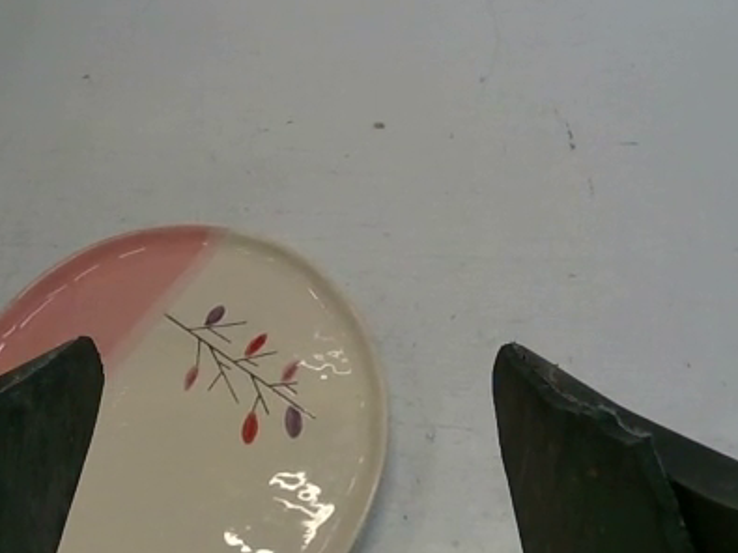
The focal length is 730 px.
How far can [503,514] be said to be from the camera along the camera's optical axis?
0.320 m

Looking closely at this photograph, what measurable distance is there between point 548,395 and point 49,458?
0.271ft

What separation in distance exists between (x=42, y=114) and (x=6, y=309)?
17.3 cm

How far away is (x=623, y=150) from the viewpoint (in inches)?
16.82

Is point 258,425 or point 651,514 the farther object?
point 258,425

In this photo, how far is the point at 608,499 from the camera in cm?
9.2

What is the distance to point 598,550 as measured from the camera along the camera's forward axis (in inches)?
3.75

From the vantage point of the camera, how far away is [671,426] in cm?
33.8

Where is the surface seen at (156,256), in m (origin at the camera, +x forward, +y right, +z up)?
(0.375, -0.111, 0.010)

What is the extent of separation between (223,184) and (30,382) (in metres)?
0.327

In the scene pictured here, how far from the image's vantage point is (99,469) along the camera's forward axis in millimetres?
319

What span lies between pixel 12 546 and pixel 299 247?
11.94 inches

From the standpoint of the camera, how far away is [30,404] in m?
0.112

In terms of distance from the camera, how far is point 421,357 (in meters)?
0.363

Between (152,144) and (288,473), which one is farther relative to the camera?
(152,144)

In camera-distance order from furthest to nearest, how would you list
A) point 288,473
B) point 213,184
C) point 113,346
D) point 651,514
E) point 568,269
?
point 213,184 → point 568,269 → point 113,346 → point 288,473 → point 651,514

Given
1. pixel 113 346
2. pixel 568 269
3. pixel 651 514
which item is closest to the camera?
pixel 651 514

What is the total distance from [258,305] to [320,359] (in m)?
0.043

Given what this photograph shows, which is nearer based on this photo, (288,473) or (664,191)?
(288,473)

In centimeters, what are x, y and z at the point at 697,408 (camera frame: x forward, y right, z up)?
(34.2, 15.0, -6.0)

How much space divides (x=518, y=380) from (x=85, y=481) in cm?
24.9

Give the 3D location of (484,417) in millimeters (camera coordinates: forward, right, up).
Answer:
(345, 54, -66)

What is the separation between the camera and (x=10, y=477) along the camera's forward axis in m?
0.105
